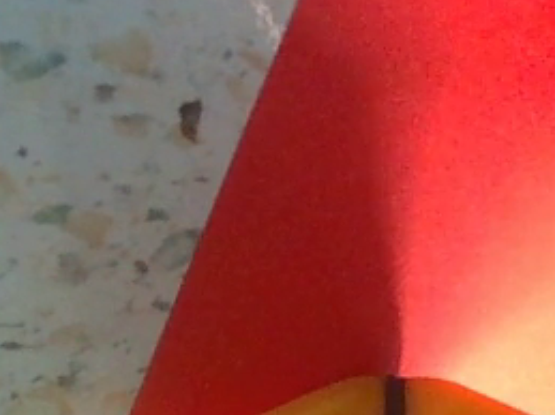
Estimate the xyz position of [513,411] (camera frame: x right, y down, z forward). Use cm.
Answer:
(2.3, 2.0, 8.0)

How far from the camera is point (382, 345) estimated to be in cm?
8.9

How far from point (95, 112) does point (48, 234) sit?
0.010 meters

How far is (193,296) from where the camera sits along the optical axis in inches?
2.93

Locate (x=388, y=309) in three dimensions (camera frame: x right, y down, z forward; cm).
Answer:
(1.2, 1.0, 8.6)

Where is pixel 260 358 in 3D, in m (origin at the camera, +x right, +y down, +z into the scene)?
(-0.001, 0.014, 0.082)

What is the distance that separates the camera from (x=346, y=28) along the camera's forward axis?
65 millimetres

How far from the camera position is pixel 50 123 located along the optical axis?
0.196 feet

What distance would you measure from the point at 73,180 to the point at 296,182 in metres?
0.018

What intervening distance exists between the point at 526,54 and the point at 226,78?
0.029 m

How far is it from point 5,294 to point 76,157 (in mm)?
12

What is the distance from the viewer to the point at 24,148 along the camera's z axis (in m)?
0.060

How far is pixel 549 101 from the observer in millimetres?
79

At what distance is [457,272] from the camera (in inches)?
3.45

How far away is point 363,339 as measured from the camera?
3.41 inches

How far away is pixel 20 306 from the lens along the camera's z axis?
0.222ft
